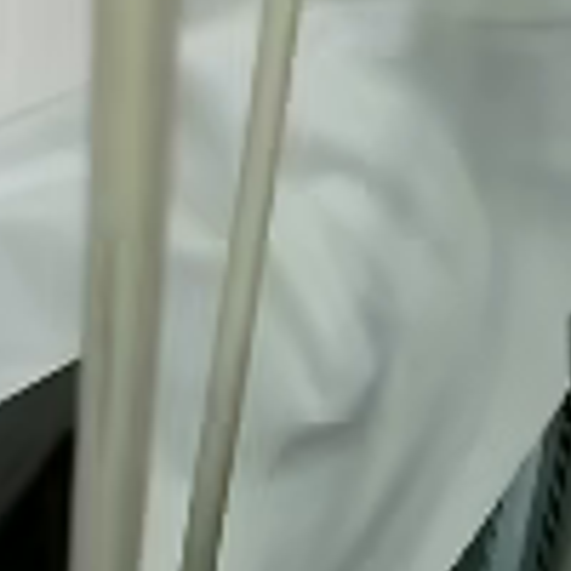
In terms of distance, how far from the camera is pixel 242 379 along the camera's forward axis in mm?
288

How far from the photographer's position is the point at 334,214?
11.36 inches

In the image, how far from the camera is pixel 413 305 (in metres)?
0.296

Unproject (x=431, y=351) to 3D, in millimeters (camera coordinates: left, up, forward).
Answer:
(-31, -14, 298)

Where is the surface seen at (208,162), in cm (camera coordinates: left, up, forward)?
(1.6, 2.5, 28.2)

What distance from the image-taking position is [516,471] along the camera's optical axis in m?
0.316

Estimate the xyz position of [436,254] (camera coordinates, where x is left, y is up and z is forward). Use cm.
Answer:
(-3.3, 0.7, 29.8)

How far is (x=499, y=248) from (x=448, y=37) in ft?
0.158

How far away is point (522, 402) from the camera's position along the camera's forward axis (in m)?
0.308

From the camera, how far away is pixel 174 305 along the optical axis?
0.930 feet

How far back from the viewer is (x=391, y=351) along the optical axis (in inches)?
11.61

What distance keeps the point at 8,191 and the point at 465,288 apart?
0.100 meters

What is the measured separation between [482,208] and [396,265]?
0.025 metres

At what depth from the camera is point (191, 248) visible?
283 mm

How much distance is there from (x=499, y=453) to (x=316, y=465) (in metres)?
0.043

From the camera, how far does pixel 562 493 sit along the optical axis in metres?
0.321

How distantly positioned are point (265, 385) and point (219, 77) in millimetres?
65

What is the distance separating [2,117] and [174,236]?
4.2 centimetres
